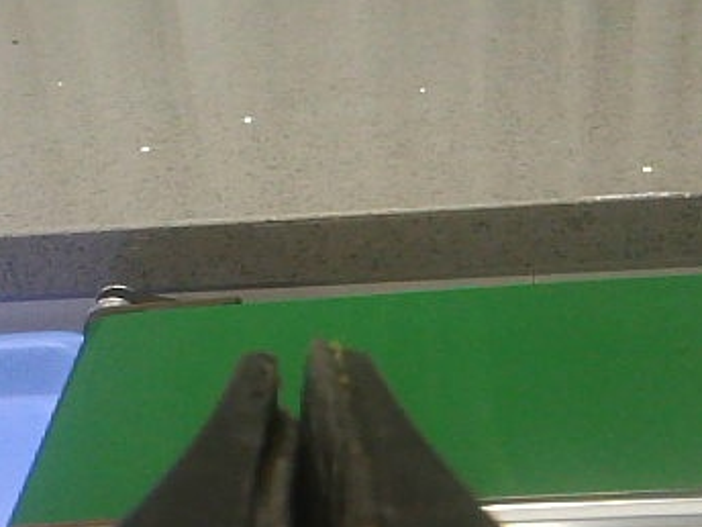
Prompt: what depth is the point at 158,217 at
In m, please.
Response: Approx. 0.544 m

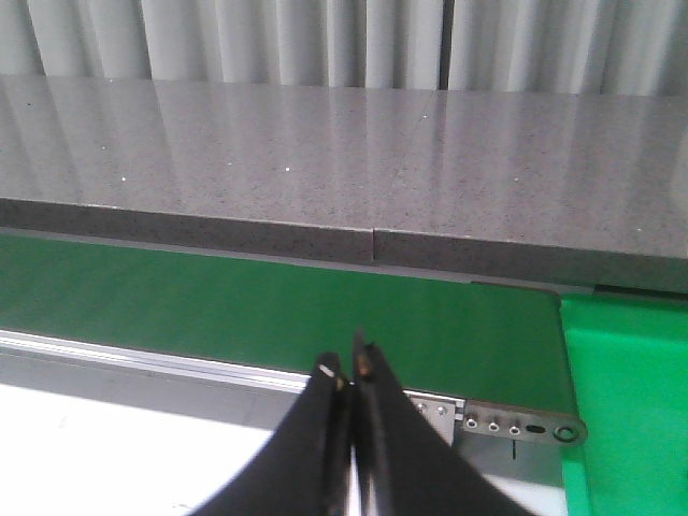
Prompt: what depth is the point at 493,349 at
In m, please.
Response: Approx. 0.422 m

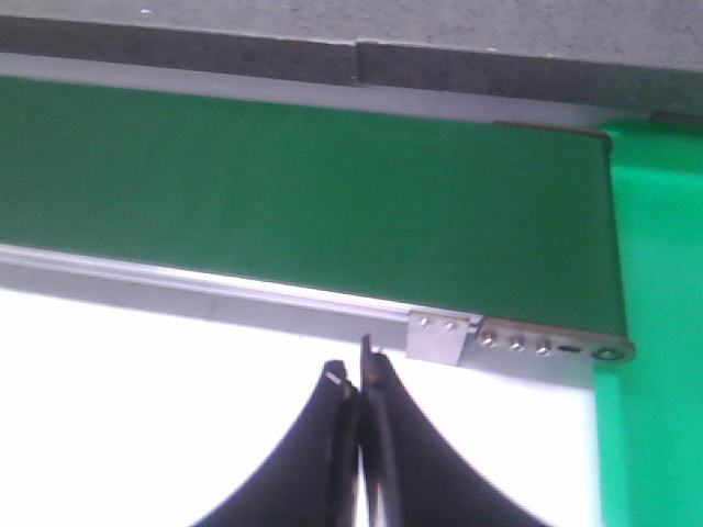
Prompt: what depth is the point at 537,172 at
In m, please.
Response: Approx. 0.348 m

